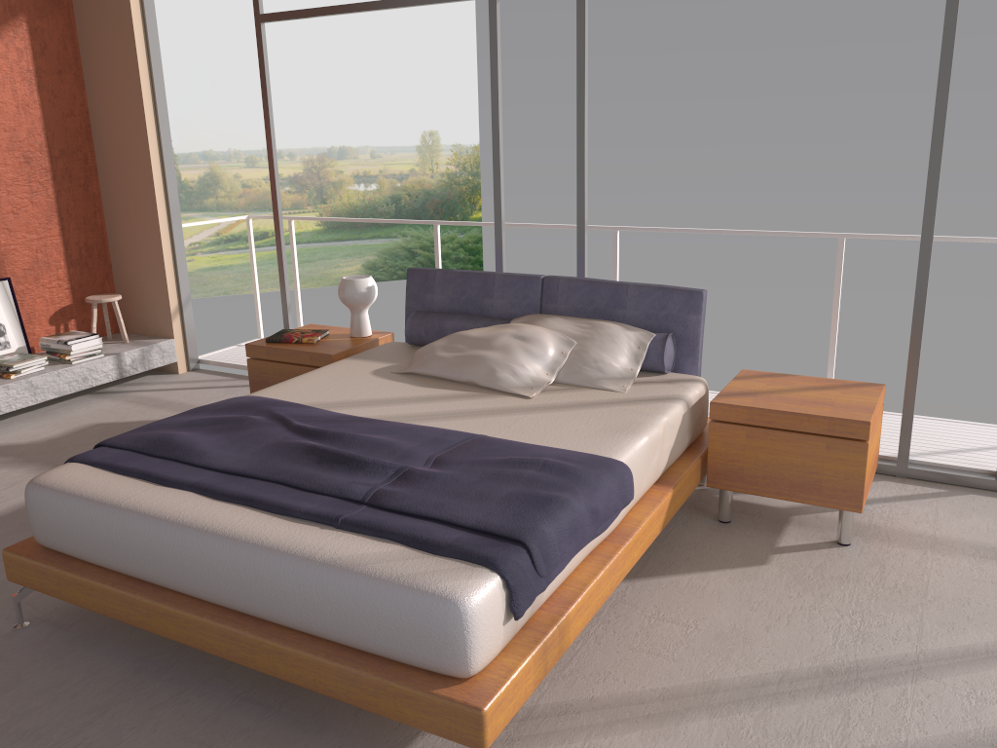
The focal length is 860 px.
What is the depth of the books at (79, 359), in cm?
587.0
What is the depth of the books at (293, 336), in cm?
494.6
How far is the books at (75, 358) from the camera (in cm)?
586.8
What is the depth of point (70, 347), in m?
5.82
